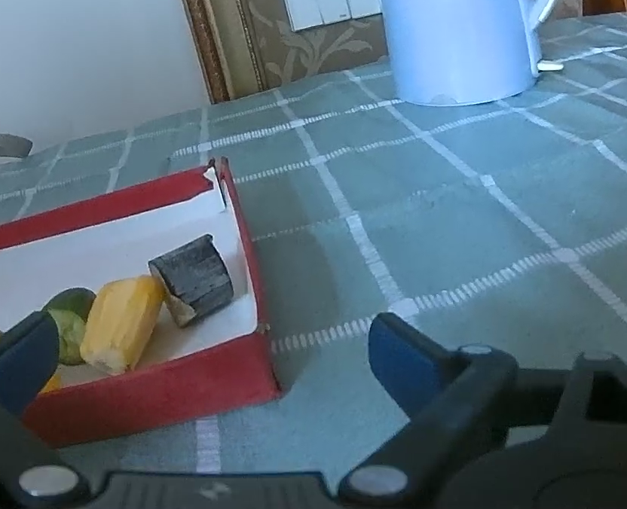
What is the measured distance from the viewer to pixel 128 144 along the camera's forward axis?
58.9 centimetres

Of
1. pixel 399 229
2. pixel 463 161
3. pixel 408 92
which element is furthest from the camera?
pixel 408 92

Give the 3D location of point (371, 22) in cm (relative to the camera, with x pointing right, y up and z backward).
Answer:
(8.9, 31.8, -73.3)

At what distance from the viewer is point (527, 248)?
272mm

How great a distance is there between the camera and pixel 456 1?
449mm

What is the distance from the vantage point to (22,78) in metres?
0.738

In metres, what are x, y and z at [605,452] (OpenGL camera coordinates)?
(0.039, -0.027, -0.064)

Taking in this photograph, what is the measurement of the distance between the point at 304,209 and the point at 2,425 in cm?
30.5

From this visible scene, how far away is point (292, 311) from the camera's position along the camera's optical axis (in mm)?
269

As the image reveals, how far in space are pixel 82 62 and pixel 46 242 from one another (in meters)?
0.513

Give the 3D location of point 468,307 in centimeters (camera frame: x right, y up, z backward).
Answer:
(6.9, -2.4, -24.2)

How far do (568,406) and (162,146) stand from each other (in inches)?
20.94

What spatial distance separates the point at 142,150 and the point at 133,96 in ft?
0.929

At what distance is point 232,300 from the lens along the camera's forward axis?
276 millimetres

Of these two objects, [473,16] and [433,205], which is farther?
[473,16]

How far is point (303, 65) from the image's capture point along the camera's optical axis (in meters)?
0.741

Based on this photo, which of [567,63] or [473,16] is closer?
[473,16]

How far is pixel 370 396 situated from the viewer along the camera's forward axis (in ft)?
0.688

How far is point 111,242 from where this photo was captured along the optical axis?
1.144 feet

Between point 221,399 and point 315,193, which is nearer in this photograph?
point 221,399

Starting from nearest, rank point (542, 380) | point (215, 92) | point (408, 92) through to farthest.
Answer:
point (542, 380) < point (408, 92) < point (215, 92)

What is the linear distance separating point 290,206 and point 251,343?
7.32 inches

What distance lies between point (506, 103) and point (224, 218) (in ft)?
0.915
